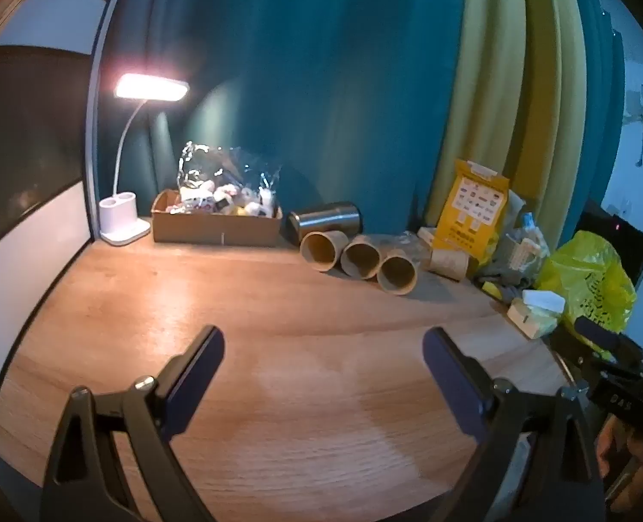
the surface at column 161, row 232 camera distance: 44cm.
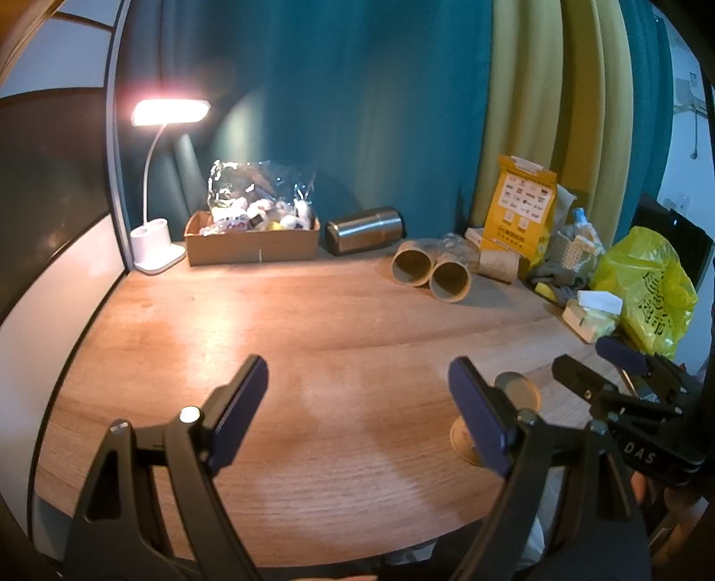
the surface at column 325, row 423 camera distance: 25cm.
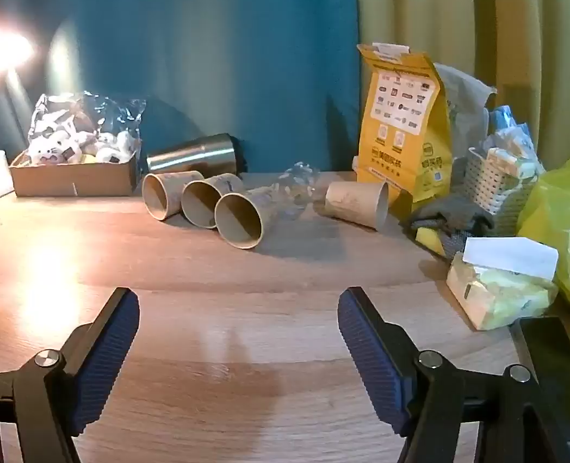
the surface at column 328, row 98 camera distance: 62cm.
